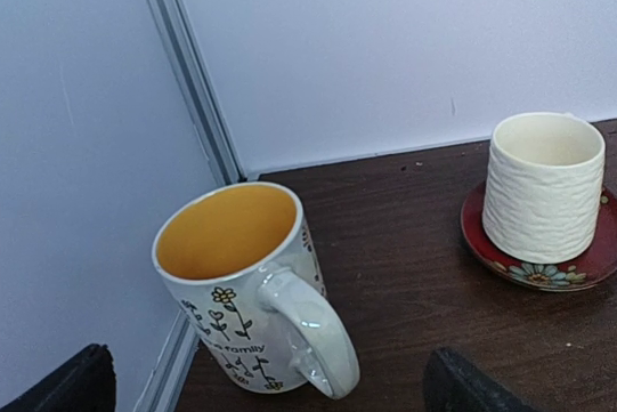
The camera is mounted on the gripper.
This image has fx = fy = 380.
Input: Does the end effector have to travel left to line up with the white cup @ (546, 154)? Write 1 for yes and 0 for no.
Output: 0
Input: If the end effector travels 40 centimetres straight along where it's pointed, does it stop short of the white cup @ (546, 154)? Write 1 for yes and 0 for no.
Output: 0
